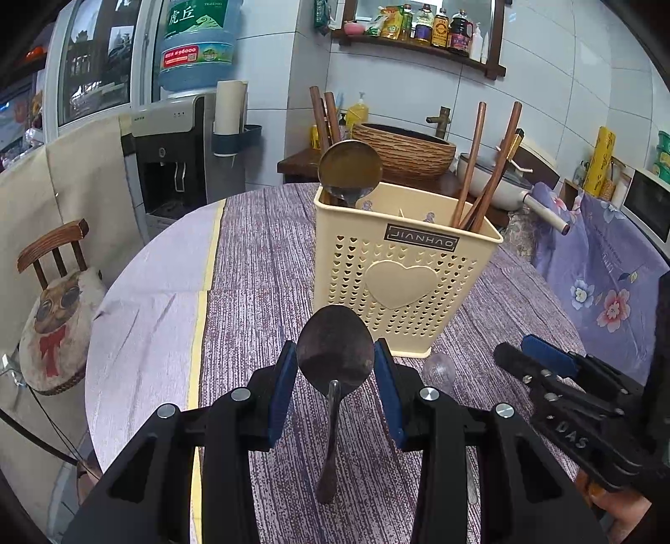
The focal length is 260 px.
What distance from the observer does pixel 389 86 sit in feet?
2.891

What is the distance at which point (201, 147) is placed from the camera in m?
0.594

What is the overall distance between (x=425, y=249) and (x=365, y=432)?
158 mm

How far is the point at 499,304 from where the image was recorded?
0.343 meters

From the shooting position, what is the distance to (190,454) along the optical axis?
58 mm

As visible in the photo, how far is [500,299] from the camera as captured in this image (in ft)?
1.159

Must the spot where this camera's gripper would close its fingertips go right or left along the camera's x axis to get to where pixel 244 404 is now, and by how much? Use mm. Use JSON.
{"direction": "left", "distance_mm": 28}

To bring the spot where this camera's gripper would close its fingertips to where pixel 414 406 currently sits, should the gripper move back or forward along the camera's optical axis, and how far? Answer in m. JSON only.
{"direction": "back", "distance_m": 0.057}

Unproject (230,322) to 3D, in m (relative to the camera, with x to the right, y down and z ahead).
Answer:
(-0.116, 0.046, 0.265)

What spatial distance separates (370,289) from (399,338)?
2.93 inches

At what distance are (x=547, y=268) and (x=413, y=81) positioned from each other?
92.9 centimetres

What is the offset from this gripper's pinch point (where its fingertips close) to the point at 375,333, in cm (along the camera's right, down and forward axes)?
(3.8, 1.5, 10.9)

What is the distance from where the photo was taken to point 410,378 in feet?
0.288

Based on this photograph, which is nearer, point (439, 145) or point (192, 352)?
point (192, 352)

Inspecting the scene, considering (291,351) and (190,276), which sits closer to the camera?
(291,351)

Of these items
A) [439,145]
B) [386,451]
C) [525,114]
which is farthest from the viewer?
[525,114]

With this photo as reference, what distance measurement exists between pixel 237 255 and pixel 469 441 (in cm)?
36.1

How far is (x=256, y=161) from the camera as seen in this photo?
854 millimetres

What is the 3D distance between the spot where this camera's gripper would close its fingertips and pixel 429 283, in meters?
0.100

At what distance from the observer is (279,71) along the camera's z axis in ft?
2.044

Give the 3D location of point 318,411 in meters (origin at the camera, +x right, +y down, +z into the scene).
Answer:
(-0.015, 0.114, 0.203)

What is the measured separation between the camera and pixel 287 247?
38.7 centimetres

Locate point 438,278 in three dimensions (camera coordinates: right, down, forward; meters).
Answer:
(0.079, -0.002, 0.187)

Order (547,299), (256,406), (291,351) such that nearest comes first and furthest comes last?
(256,406)
(291,351)
(547,299)

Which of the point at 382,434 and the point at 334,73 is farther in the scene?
the point at 334,73

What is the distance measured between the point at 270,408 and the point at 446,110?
1.151m

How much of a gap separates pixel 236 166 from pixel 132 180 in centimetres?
40.6
